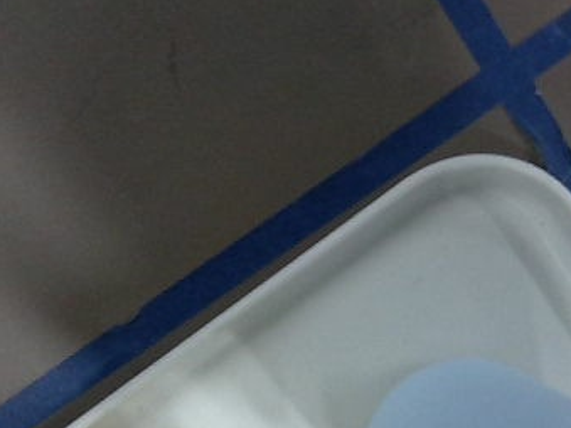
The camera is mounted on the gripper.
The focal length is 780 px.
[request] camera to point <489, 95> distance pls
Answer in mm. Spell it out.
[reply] two hundred seven millimetres
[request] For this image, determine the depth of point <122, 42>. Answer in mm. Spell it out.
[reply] one hundred ninety-nine millimetres
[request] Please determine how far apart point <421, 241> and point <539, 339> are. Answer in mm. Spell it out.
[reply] forty-five millimetres
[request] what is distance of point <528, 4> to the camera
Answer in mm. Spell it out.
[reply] two hundred five millimetres
